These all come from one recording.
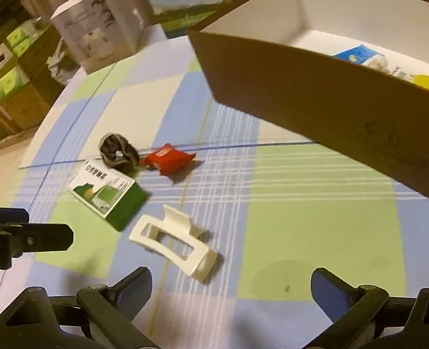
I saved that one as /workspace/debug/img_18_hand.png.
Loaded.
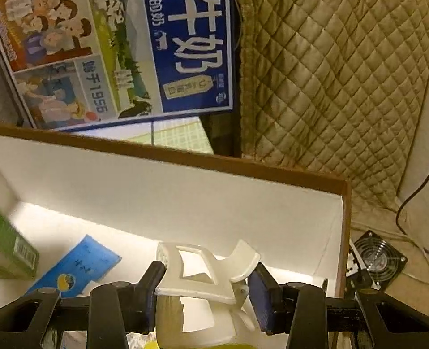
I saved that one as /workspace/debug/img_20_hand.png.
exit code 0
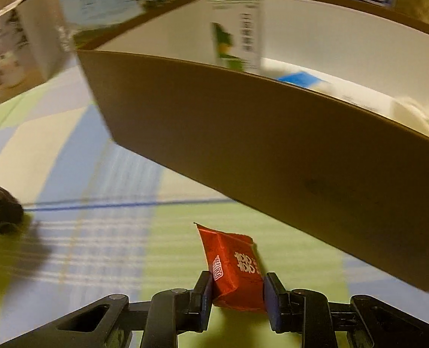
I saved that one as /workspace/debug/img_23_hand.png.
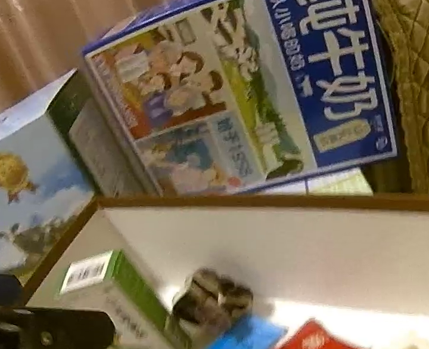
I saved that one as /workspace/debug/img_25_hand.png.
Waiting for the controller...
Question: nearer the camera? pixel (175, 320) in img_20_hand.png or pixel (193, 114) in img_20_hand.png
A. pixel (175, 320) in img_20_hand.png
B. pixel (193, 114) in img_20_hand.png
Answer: A.

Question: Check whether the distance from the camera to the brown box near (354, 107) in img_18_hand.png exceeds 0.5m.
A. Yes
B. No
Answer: B.

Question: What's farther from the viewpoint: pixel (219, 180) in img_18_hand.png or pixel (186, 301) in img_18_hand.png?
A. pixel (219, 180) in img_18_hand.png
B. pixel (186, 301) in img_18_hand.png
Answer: A.

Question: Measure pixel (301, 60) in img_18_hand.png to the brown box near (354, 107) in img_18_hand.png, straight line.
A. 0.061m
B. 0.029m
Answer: A.

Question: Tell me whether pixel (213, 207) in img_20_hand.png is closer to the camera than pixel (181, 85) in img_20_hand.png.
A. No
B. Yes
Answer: B.

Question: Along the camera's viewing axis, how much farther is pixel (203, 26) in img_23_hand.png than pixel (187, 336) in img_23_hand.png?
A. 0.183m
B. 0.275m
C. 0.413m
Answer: A.

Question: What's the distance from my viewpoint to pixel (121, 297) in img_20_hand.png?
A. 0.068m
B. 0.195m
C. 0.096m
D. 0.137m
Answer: C.

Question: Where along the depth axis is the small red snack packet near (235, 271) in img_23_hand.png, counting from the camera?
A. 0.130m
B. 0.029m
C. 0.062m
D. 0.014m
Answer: A.

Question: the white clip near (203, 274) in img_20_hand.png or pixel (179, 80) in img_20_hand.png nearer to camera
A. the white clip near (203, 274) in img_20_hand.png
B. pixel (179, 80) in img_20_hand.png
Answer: A.

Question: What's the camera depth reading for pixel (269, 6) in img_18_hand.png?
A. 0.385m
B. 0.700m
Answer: A.

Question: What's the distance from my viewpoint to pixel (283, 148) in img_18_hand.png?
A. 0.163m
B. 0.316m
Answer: B.

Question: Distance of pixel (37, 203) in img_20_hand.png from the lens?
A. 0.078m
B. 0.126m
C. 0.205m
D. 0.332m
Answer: D.

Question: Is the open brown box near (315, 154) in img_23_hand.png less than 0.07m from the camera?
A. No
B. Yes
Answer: A.

